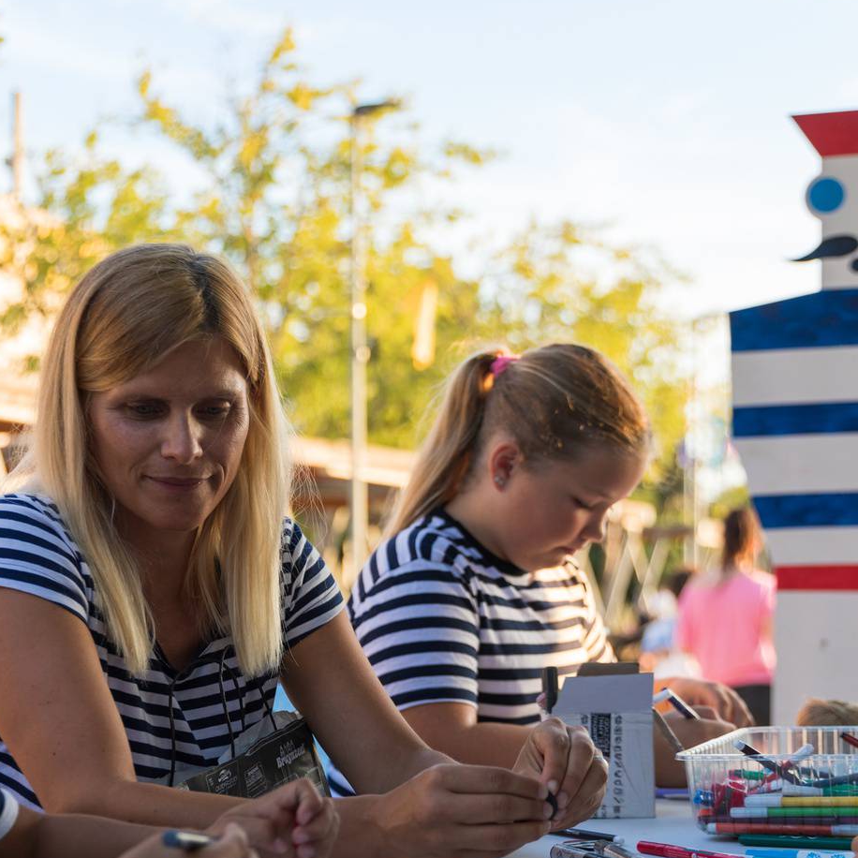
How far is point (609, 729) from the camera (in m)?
2.56
